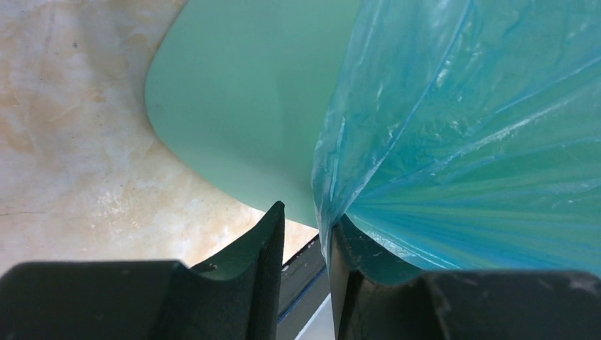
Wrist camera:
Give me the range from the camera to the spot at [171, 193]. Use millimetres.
228 millimetres

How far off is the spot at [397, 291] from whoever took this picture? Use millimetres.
43 millimetres

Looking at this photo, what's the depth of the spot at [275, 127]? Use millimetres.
155 millimetres

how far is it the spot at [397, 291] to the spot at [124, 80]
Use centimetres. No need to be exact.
20 centimetres

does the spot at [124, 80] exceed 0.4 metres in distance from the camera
no

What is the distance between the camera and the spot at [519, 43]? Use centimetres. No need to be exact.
12 centimetres

